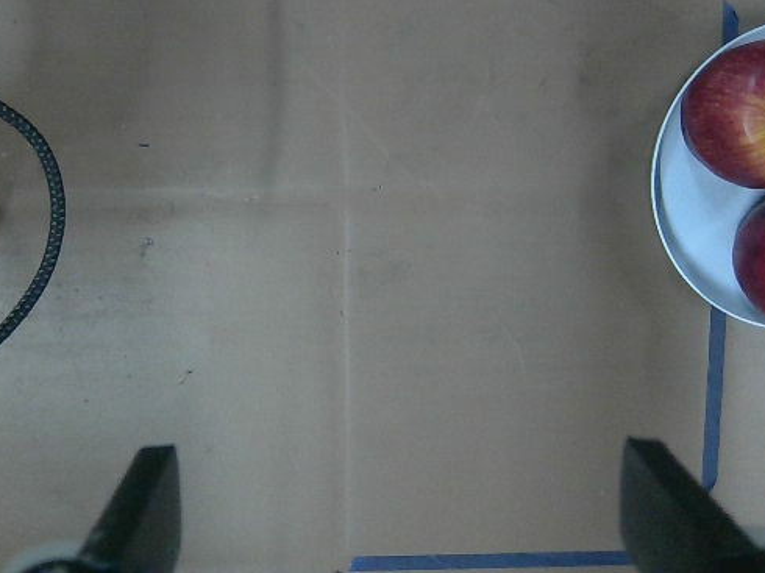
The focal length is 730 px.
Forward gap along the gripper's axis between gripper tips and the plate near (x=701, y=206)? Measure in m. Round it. 0.28m forward.
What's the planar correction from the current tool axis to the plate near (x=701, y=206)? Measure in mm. Go 200mm to the right and 26mm up.
